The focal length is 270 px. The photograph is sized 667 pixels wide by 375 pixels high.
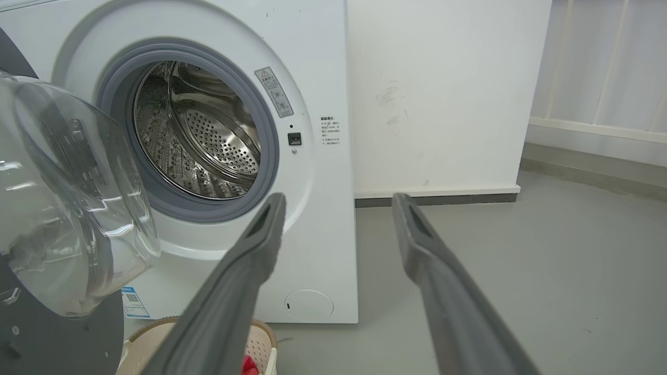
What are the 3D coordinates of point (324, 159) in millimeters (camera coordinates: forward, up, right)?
(469, 48, -17)

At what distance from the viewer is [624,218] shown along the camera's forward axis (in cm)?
97.9

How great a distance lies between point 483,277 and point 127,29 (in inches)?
39.09

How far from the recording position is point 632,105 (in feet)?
3.55

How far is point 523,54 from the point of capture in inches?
35.80

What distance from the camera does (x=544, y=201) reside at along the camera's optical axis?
112.8 cm

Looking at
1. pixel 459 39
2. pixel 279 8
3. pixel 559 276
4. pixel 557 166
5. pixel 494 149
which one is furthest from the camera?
pixel 557 166

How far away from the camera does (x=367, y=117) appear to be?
1.03 meters

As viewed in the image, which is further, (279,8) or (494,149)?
(494,149)

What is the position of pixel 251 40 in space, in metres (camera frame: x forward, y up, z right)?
(0.410, 0.224, -0.126)

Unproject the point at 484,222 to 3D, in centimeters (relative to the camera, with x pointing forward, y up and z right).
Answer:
(103.2, -13.4, 57.8)

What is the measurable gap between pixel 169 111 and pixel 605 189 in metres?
1.79

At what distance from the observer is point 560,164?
132.2cm

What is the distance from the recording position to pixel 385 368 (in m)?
0.58

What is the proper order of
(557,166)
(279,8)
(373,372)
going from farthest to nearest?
(557,166)
(373,372)
(279,8)

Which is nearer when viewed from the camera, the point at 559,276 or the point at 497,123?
the point at 559,276

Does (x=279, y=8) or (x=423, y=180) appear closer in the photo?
(x=279, y=8)

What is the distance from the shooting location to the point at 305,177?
1.652 feet

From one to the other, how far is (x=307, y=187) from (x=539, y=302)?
690mm

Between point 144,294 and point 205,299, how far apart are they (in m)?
0.76

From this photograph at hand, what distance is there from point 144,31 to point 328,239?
470 mm

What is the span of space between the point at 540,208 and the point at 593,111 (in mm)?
589

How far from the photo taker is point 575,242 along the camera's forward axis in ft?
2.90
